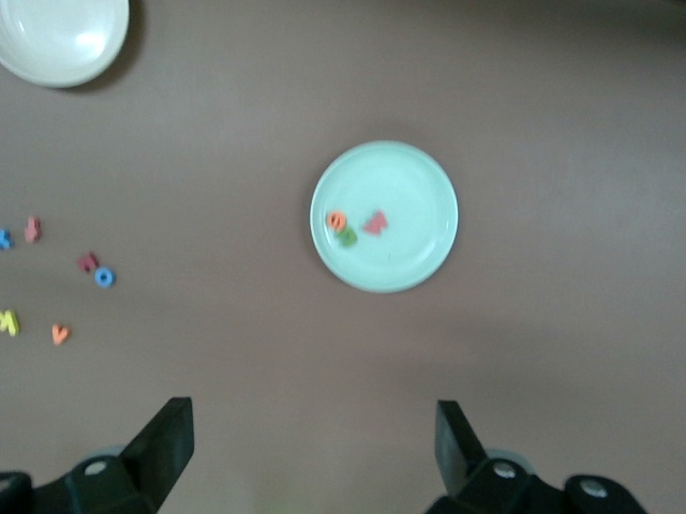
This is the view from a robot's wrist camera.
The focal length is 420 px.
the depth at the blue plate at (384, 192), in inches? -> Close to 22.5 inches.
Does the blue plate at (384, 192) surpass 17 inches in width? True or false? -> false
